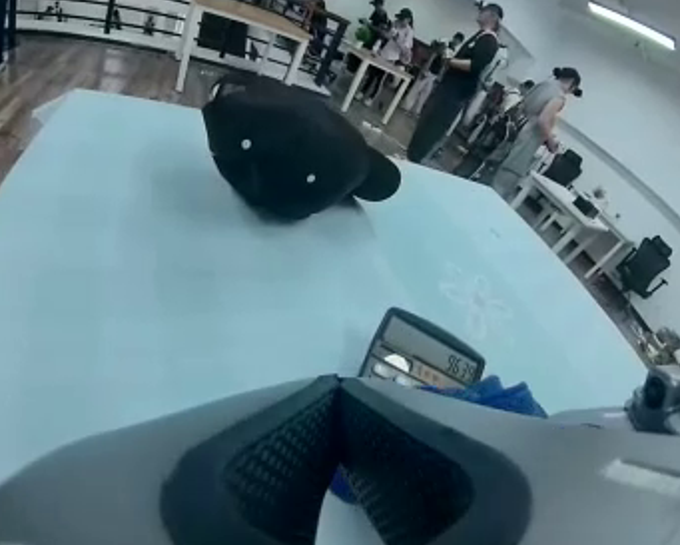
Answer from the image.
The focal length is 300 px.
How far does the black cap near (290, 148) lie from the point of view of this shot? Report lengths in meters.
That's 0.258 m.
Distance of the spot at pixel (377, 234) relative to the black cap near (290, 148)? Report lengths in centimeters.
Looks like 21.5 cm.
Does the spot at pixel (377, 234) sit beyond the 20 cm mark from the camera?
Yep
